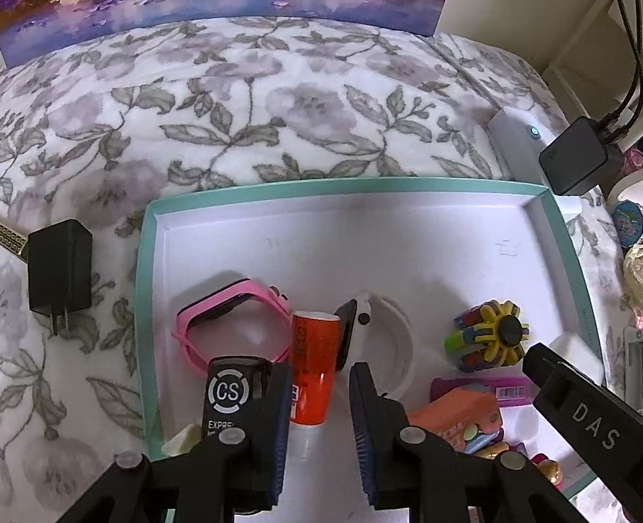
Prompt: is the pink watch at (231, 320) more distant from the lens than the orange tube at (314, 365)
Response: Yes.

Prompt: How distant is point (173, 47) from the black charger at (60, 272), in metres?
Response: About 0.259 m.

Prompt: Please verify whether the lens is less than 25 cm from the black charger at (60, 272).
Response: Yes.

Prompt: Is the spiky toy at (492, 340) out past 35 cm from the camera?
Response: No.

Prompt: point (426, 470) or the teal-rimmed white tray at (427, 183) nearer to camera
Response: Point (426, 470).

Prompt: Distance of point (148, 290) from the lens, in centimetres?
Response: About 16.4 cm.

